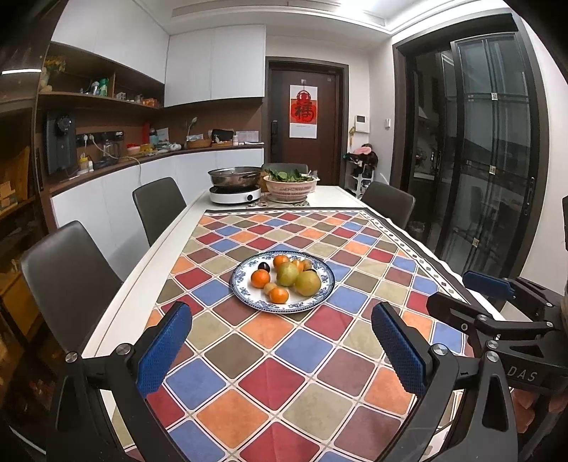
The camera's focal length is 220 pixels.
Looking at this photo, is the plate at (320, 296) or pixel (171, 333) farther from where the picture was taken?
The plate at (320, 296)
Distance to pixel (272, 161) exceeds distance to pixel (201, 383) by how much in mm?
2240mm
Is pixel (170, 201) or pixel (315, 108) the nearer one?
Pixel (170, 201)
